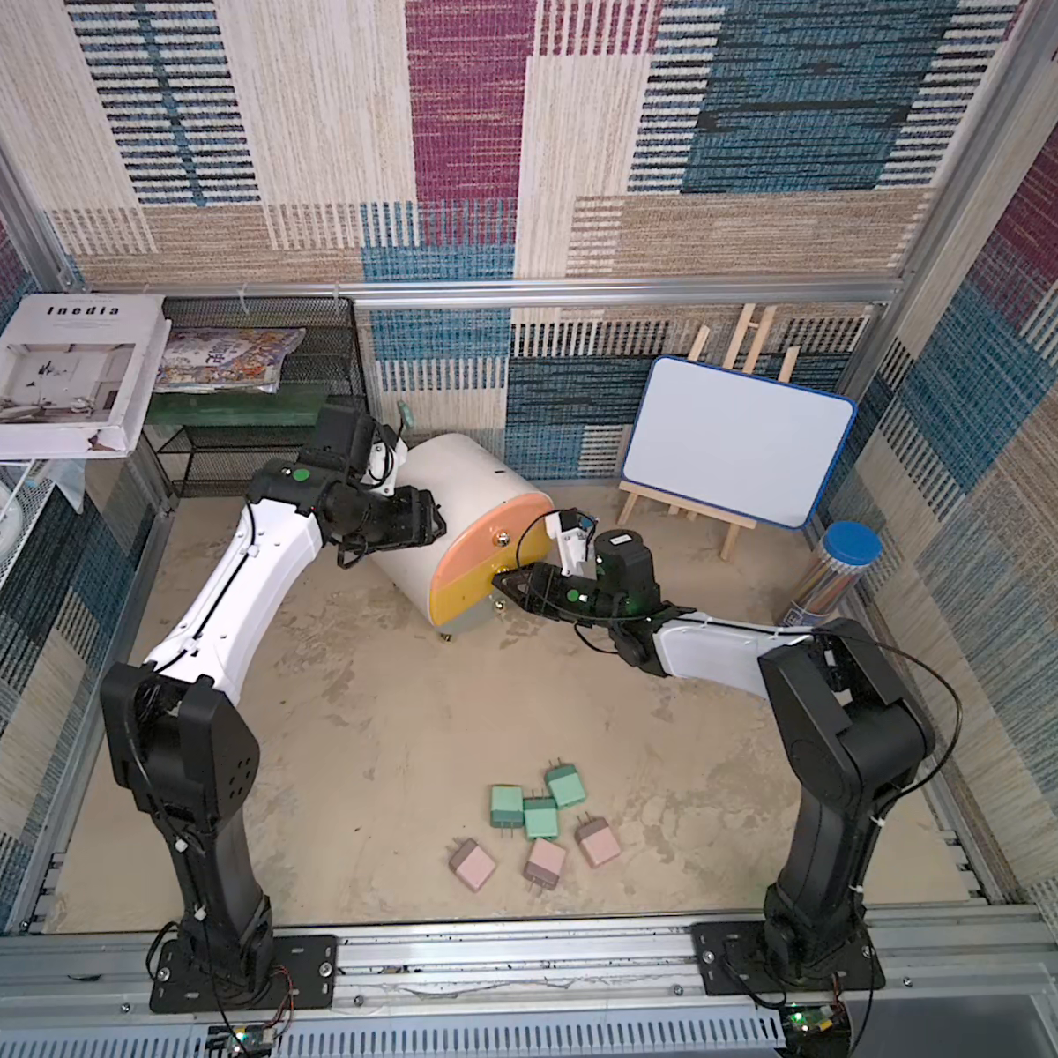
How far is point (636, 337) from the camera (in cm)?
105.2
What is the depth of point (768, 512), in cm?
106.1
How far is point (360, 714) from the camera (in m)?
0.954
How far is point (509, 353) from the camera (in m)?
1.067
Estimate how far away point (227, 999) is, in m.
0.683
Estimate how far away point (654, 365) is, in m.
1.049
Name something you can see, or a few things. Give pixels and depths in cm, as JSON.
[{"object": "green plug cube one", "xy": [567, 788], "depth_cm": 86.5}, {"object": "aluminium base rail", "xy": [606, 994], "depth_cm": 73.9}, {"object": "blue lid pencil canister", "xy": [849, 547], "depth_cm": 87.6}, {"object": "white board on easel", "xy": [763, 450], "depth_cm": 98.9}, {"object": "green plug cube two", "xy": [507, 809], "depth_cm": 84.3}, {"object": "white magazine book", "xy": [67, 376], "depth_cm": 76.2}]
